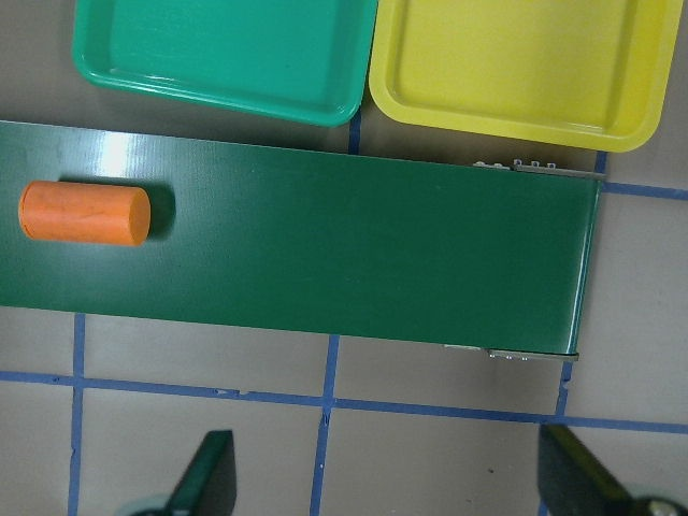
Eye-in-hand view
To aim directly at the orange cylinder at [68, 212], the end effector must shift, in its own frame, up.
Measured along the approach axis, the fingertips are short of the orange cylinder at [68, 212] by 223 mm.
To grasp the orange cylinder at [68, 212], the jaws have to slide left.
